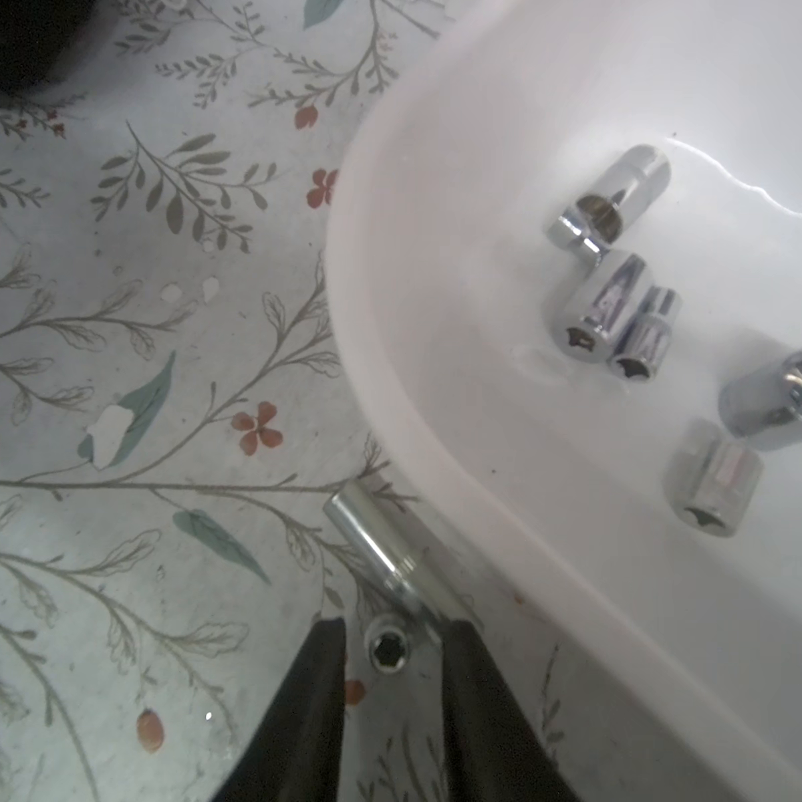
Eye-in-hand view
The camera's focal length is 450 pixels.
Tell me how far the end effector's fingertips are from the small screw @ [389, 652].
2 centimetres.

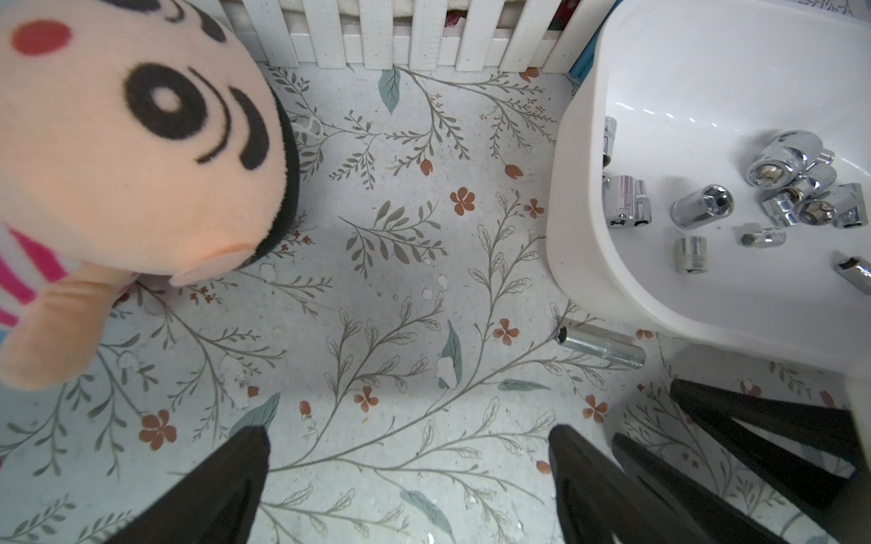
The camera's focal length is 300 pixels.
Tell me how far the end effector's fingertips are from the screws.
20 centimetres.

